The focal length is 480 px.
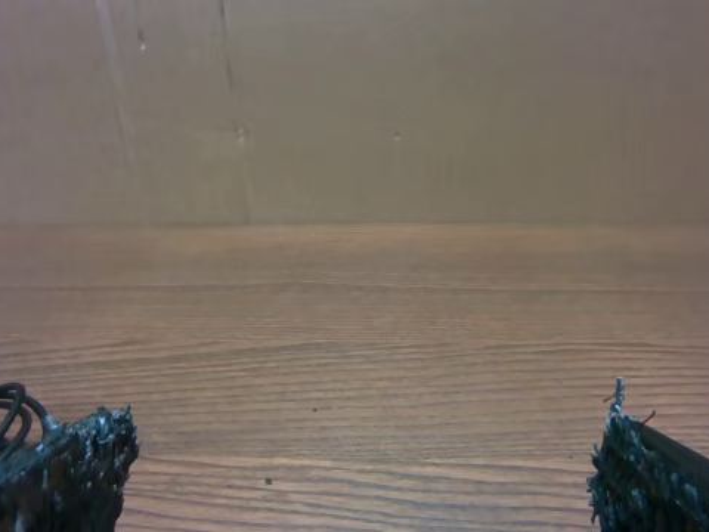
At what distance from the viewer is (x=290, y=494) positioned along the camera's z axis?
282 mm

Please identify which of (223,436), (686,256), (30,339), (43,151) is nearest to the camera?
(223,436)

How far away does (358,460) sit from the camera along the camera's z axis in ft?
0.991

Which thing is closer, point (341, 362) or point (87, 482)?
point (87, 482)

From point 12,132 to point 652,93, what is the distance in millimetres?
778

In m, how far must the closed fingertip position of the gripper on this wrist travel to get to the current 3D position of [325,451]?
0.231

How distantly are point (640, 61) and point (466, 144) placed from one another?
0.687 feet

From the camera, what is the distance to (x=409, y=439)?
12.37 inches

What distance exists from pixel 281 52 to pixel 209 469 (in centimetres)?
44.4

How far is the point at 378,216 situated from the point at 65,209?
1.387ft

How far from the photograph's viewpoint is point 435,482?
0.932 feet

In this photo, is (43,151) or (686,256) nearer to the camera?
(686,256)

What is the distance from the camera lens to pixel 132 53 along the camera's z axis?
0.558 metres

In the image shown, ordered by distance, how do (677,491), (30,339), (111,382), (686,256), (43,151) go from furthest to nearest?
(43,151)
(686,256)
(30,339)
(111,382)
(677,491)

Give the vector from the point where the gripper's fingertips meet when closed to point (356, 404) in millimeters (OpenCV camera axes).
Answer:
(-1, 65, 250)

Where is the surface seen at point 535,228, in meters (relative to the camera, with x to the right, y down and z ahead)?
(0.230, -0.048, 0.601)

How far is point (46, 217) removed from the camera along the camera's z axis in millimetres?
664

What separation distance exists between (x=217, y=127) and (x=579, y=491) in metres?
0.529

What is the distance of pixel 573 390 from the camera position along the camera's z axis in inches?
13.62

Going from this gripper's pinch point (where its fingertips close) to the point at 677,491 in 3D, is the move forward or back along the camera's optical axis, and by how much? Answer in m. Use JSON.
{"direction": "back", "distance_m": 0.023}

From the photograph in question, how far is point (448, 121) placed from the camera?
56.9 centimetres

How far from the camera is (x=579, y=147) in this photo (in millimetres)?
571

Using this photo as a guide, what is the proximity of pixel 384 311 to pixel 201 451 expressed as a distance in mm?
202

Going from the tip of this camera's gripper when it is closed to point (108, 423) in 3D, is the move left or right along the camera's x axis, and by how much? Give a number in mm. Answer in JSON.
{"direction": "left", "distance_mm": 48}

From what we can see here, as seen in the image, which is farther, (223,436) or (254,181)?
(254,181)

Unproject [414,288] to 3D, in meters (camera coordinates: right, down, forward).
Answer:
(0.061, 0.023, 0.482)

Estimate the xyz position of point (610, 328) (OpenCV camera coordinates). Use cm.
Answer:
(22.3, 5.5, 40.9)
